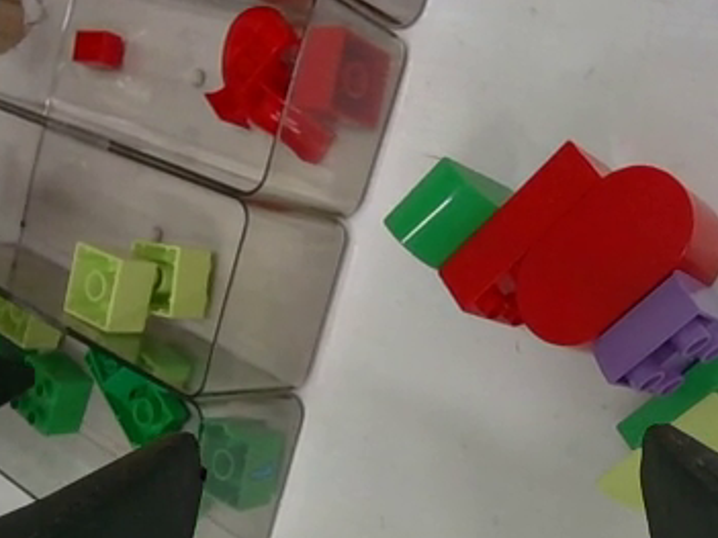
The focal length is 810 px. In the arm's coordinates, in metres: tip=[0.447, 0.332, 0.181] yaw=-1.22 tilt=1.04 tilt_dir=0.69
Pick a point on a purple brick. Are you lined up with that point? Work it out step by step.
Purple brick: at (682, 326)
Spot straight below the gripper: (617, 429)
Error right in the picture ≈ 0.027 m
Error up in the picture ≈ 0.027 m
Picture right, in the arm's axes = (cos(yaw), sin(yaw)) = (cos(-1.22), sin(-1.22)) = (0.344, -0.939)
Picture up, in the arm's axes = (-sin(yaw), cos(yaw)) = (0.939, 0.344)
Move = error right · picture right + error up · picture up = 0.027 · (0.344, -0.939) + 0.027 · (0.939, 0.344) = (0.035, -0.016) m
Goal = tip + move = (0.447, 0.332) + (0.035, -0.016) = (0.482, 0.316) m
Length of the move = √(0.035² + (-0.016)²) = 0.038 m
Lined up (within 0.02 m)? 0.038 ≥ 0.02, so no
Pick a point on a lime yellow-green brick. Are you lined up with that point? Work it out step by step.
Lime yellow-green brick: at (183, 293)
Spot straight below the gripper: (617, 429)
Error right in the picture ≈ -0.199 m
Error up in the picture ≈ 0.058 m
Picture right, in the arm's axes = (cos(yaw), sin(yaw)) = (cos(-1.22), sin(-1.22)) = (0.344, -0.939)
Picture up, in the arm's axes = (-sin(yaw), cos(yaw)) = (0.939, 0.344)
Move = error right · picture right + error up · picture up = -0.199 · (0.344, -0.939) + 0.058 · (0.939, 0.344) = (-0.014, 0.207) m
Goal = tip + move = (0.447, 0.332) + (-0.014, 0.207) = (0.433, 0.539) m
Length of the move = √((-0.014)² + 0.207²) = 0.207 m
Lined up (within 0.02 m)? 0.207 ≥ 0.02, so no
